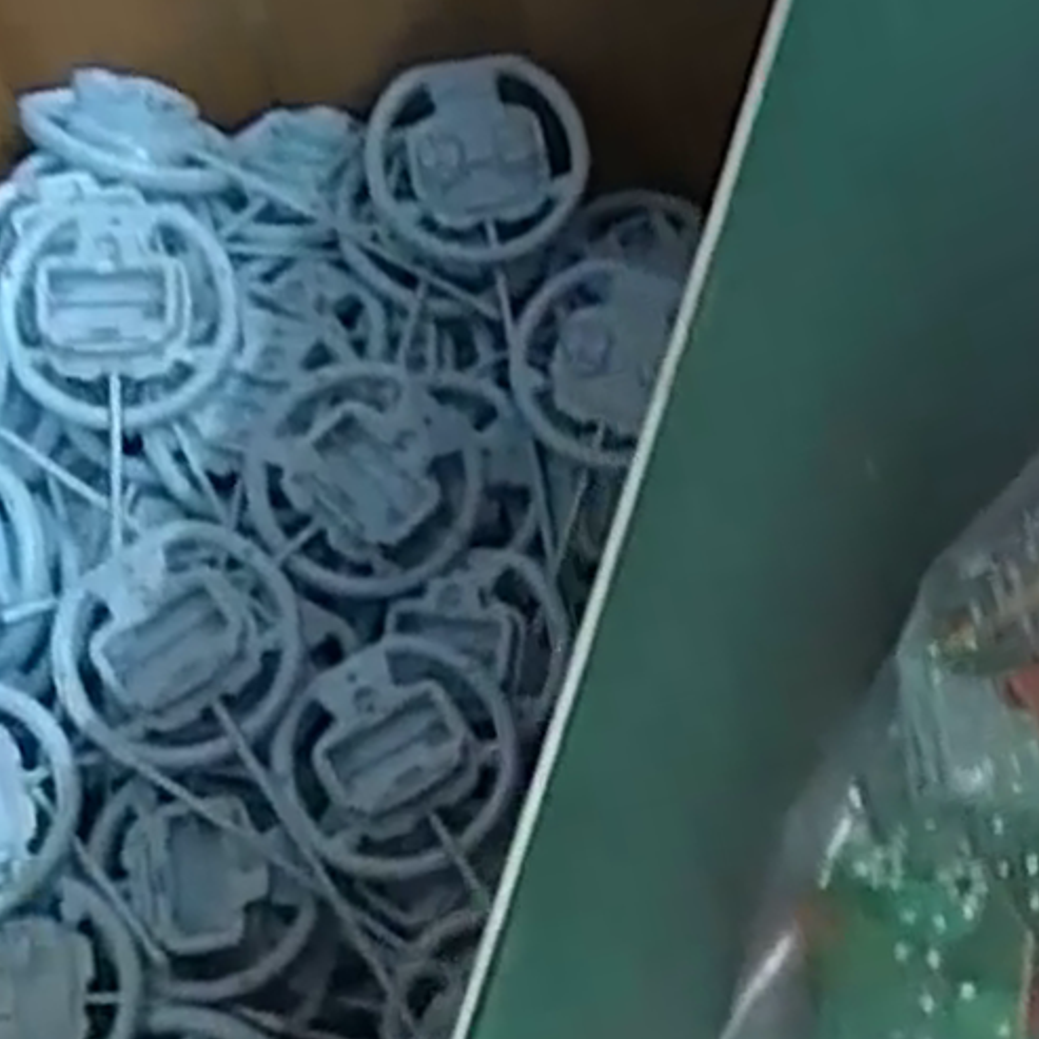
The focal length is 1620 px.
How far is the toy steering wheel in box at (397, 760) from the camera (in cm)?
69.0
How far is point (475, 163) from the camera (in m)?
0.77
